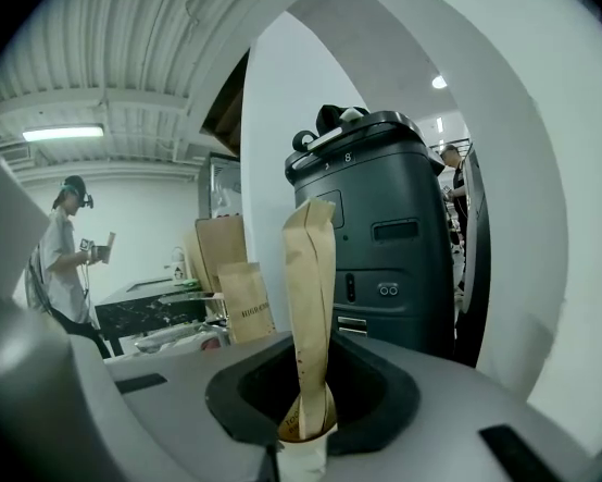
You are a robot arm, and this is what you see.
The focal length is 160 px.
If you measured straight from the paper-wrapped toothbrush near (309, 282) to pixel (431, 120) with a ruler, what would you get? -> Approximately 6.643m.
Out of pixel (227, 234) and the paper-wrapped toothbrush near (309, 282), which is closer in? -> It looks like the paper-wrapped toothbrush near (309, 282) is nearer.
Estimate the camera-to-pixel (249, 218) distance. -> It's 0.737m away.
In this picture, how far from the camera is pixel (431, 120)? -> Around 3.583m.
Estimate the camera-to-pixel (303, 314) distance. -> 0.082m from the camera.
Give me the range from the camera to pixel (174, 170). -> Somewhere near 2.320m.
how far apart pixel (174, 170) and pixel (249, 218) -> Straight line: 2.695m.
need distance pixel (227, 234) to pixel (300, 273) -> Straight line: 0.755m.
